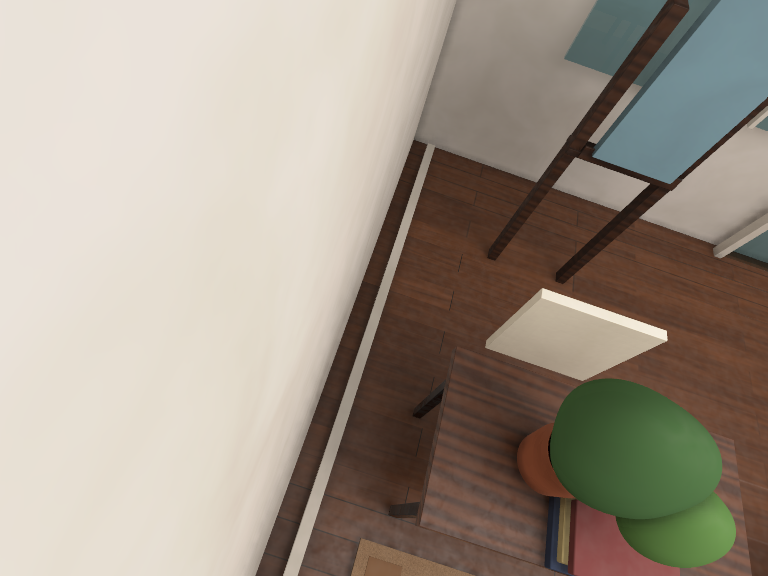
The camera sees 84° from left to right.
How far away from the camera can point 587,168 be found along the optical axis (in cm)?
271.1

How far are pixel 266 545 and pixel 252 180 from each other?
1.852 m

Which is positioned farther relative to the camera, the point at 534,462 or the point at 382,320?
the point at 382,320

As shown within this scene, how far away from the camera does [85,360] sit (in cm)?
13.4

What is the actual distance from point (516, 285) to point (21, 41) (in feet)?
8.342

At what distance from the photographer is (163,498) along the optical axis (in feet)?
0.831

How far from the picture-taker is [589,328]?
3.703 feet

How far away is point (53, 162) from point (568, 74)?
264.7 centimetres

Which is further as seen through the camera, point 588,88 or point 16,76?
point 588,88

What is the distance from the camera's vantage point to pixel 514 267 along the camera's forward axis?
2540mm

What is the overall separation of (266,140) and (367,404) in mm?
1893

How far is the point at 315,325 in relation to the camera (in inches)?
29.76

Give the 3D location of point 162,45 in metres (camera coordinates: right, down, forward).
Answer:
(-0.062, -0.068, 0.120)

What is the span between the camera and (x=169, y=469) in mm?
246

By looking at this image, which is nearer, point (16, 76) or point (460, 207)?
point (16, 76)

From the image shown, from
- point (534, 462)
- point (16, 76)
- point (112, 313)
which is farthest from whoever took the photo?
point (534, 462)

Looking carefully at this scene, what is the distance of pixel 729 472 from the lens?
4.579 ft

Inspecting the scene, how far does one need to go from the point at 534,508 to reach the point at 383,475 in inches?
31.42

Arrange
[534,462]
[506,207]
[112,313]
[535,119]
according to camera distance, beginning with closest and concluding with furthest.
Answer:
[112,313]
[534,462]
[535,119]
[506,207]

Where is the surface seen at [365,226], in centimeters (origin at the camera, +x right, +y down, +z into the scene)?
(-5.0, -16.6, 115.7)

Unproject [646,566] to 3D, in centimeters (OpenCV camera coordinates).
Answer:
(69.2, 73.4, 112.7)

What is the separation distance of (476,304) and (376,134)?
5.877 feet

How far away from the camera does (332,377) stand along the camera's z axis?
204.0 centimetres
